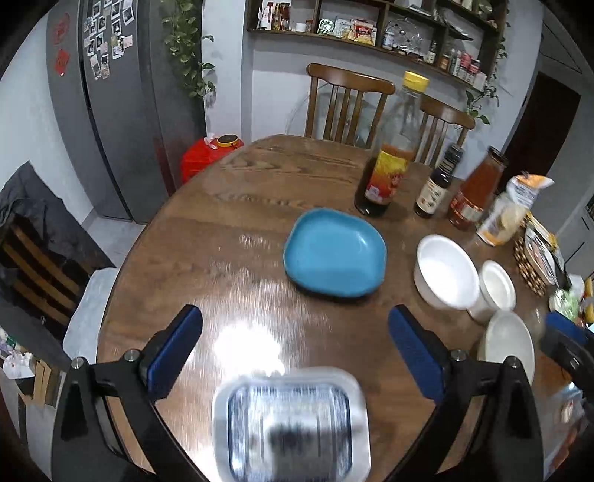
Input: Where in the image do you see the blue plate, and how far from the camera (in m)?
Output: x=335, y=252, 0.32 m
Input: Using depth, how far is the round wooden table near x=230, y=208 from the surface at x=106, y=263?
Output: 0.69 m
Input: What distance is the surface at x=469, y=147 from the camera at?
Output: 1.13 m
